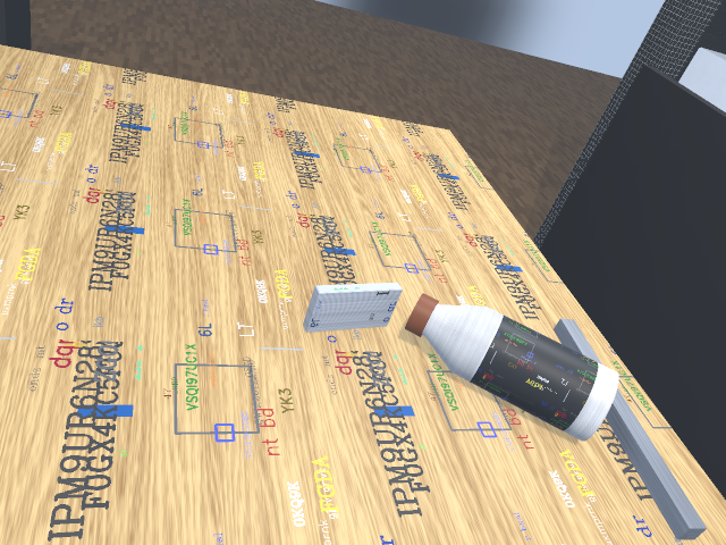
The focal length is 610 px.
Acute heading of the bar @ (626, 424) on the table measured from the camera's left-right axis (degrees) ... 80 deg
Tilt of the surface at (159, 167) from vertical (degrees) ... 90 deg
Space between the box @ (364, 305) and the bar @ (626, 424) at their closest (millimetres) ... 161 millimeters
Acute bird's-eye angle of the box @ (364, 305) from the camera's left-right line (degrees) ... 24 deg
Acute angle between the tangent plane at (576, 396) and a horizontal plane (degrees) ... 57 deg
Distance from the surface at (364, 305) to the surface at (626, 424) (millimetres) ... 208 millimeters
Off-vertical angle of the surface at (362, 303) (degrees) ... 0 deg
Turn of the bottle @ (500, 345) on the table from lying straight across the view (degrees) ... 24 deg
